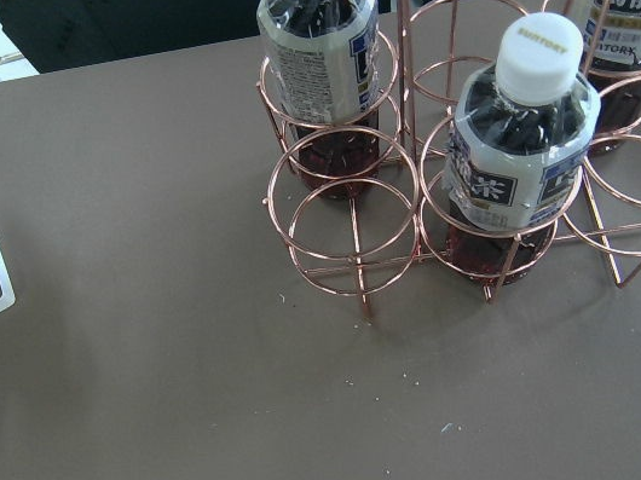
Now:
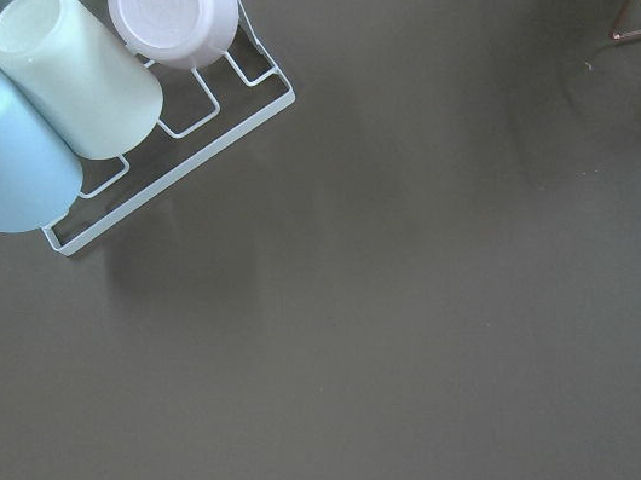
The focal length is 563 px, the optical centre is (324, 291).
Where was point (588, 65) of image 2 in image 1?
[282, 297]
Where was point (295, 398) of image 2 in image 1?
out of view
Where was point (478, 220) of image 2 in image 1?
[148, 452]
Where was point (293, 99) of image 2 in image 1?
[11, 302]
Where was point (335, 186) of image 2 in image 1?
[28, 399]
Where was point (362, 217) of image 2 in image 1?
[43, 435]
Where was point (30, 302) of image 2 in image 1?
out of view
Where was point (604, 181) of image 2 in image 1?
[272, 423]
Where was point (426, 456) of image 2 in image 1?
out of view
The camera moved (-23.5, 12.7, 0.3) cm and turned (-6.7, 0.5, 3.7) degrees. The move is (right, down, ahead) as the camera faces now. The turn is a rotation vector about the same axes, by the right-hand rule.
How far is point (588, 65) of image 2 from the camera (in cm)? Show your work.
Match in image 1: (282, 297)
Lens distortion: small
With the camera's turn undone = (282, 297) rotated by (6.7, -0.5, -3.7) degrees = (275, 234)
Parallax in x = 275 - 588 = -313 px
Pixels from centre = 275 - 324 = -49 px
Depth = (focal length * move right - pixels from centre * move ahead) / parallax = (563 * (-23.5) - (-49) * 0.3) / (-313) = (-13230.5 - (-14.7)) / (-313) = -13215.8 / (-313) = 42.2 cm
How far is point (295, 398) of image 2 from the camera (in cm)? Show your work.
Match in image 1: out of view, so can't triangulate
Depth by eye: about 40.0 cm
